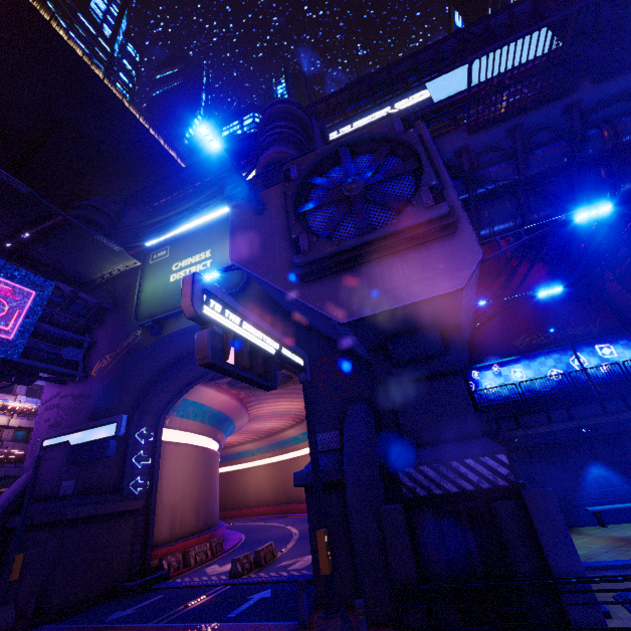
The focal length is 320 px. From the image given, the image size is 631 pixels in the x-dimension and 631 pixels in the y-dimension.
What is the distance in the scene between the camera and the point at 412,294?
8.12m

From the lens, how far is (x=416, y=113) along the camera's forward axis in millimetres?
37144

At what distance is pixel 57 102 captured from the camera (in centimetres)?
5941

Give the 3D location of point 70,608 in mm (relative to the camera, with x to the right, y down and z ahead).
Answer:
(-10851, 12990, 14274)

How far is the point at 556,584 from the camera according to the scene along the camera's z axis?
617 centimetres

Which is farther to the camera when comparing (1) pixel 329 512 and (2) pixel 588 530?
(2) pixel 588 530

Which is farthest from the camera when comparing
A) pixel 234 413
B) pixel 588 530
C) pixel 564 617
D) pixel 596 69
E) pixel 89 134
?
pixel 89 134

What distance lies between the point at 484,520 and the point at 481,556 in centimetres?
72

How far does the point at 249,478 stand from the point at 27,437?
109ft

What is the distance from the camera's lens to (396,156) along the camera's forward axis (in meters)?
9.51

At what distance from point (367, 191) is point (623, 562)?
13810 millimetres

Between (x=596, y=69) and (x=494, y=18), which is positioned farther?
(x=494, y=18)

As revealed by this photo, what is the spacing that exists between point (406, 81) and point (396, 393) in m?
43.7

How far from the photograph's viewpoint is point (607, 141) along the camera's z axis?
9.47 metres

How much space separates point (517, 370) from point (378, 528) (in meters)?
20.0

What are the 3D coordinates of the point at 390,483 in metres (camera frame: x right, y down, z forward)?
(2.51, 5.62, 10.75)

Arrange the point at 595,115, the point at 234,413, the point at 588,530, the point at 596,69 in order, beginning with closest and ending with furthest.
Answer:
the point at 596,69
the point at 595,115
the point at 588,530
the point at 234,413

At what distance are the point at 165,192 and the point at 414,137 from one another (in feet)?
168

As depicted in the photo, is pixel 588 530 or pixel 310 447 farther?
pixel 588 530

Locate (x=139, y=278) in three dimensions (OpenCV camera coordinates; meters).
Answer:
(-10.86, -2.27, 19.82)

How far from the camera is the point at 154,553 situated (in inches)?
758

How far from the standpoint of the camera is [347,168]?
958 centimetres

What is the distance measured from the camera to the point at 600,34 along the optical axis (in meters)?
12.8
